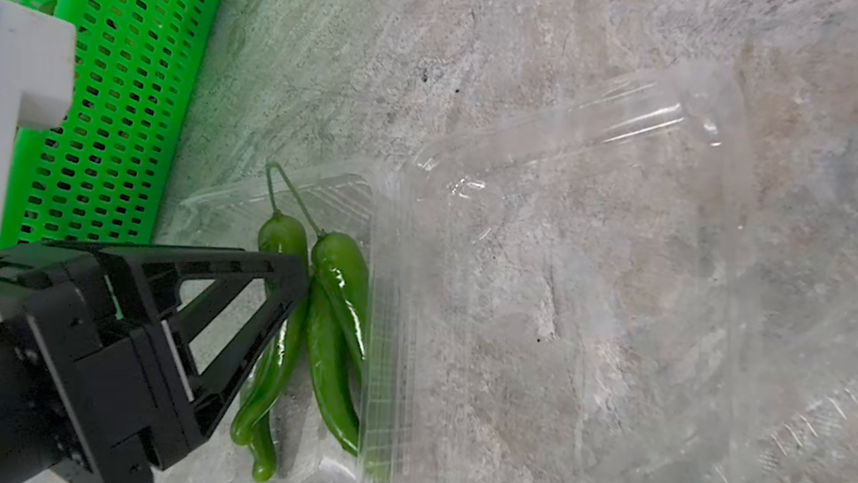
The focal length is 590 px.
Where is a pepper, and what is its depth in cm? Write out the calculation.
Pixel: (336, 258)
Endpoints: (327, 233), (365, 360)
Size in pixels = √((365 − 327)² + (360 − 233)²) = 133 px
Actual size ≈ 5.8 cm
Depth = focal length × actual size / size in pixels = 590 × 5.8 / 133 = 25.7 cm
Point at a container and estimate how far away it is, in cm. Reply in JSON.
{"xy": [560, 340], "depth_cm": 25.7}
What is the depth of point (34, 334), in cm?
16.3
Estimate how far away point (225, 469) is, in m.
0.325
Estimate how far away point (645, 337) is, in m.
0.242
